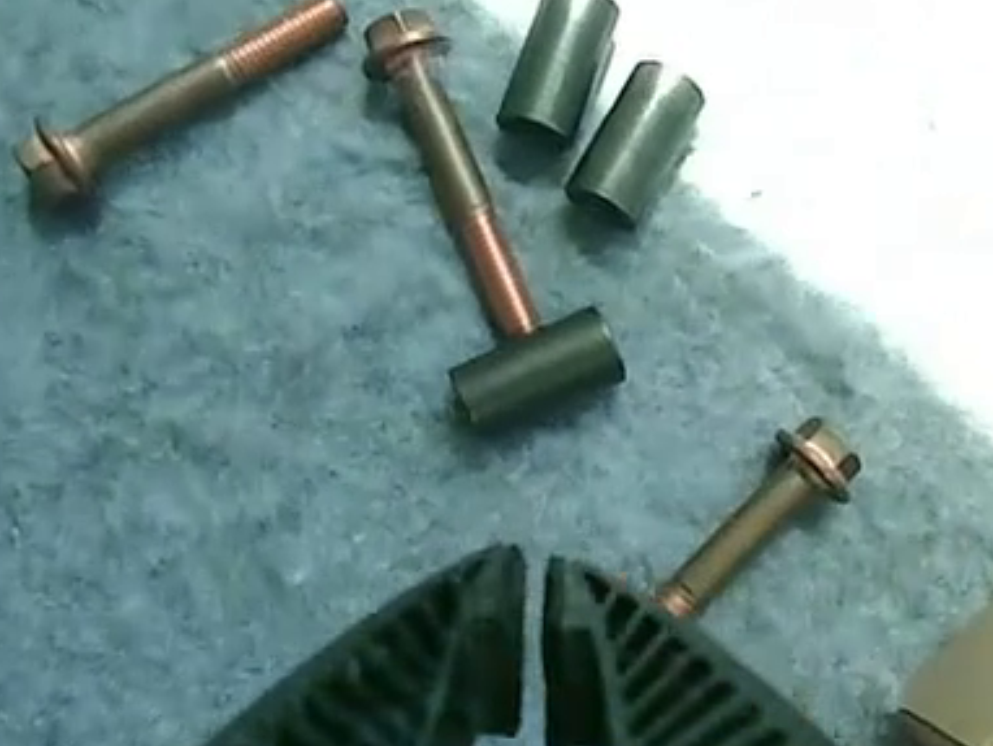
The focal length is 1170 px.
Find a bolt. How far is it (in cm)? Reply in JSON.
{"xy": [61, 162], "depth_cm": 23.9}
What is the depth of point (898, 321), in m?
0.27
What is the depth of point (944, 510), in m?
0.26
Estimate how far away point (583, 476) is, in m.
0.25
